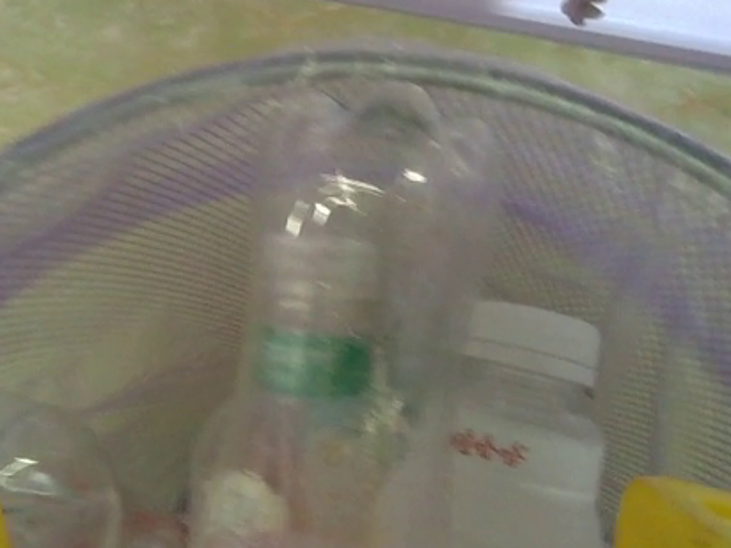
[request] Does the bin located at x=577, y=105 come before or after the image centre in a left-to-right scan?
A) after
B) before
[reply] A) after
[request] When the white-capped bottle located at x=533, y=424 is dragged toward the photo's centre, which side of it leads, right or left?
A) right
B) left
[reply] B) left
